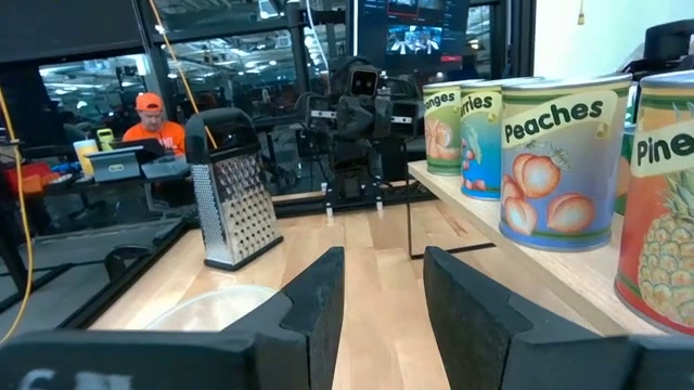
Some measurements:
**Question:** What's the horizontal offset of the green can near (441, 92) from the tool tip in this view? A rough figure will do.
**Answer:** right 9 centimetres

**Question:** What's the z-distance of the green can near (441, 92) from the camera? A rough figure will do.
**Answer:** about 37 centimetres

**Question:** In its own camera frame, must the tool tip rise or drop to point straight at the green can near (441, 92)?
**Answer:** up

